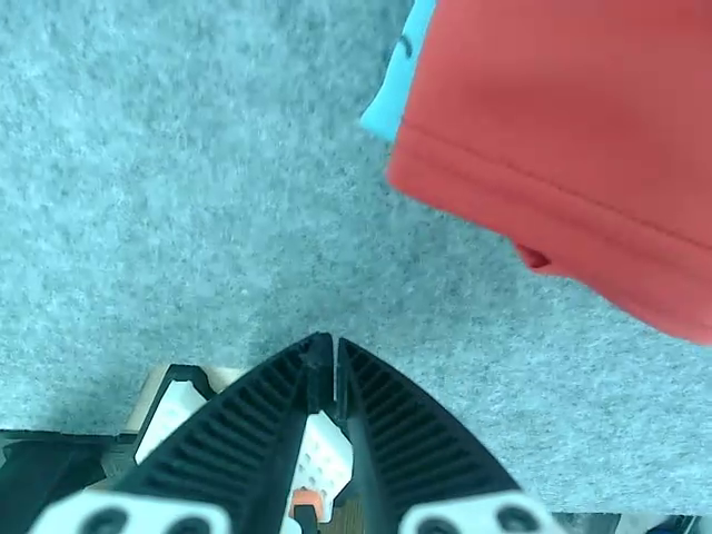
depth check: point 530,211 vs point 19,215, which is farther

Point 19,215.

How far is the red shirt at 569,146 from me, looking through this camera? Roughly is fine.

11 cm.

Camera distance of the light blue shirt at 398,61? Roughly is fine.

14 cm.

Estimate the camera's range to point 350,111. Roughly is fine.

18 cm.

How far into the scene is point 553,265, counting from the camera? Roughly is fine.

12 cm.

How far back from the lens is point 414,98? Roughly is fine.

12 cm.

